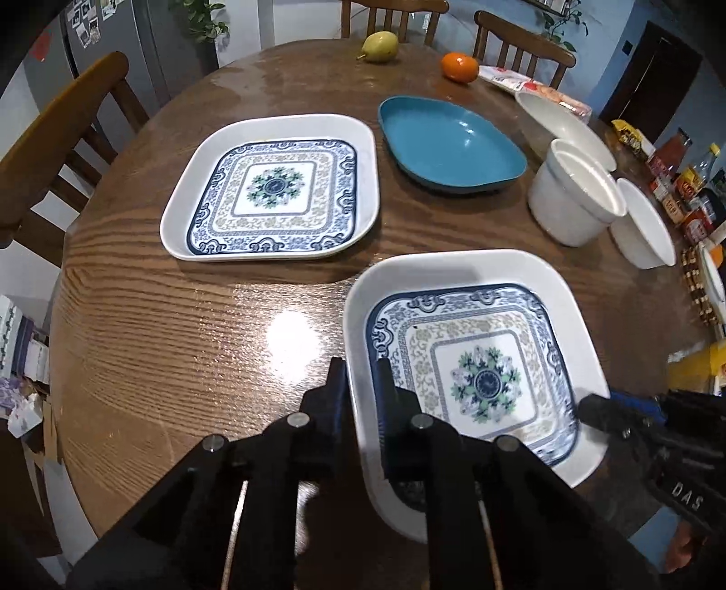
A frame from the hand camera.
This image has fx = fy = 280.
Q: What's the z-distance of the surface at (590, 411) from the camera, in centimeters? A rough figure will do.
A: Roughly 11 centimeters.
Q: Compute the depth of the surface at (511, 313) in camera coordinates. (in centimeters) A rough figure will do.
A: Roughly 16 centimeters.
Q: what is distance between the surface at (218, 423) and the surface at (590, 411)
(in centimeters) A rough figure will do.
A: Roughly 21 centimeters.
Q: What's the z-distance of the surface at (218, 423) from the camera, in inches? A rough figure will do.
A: Roughly 5 inches.
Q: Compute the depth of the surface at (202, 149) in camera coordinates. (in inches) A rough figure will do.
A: Roughly 7 inches.
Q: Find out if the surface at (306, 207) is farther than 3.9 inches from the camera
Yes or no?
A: Yes.
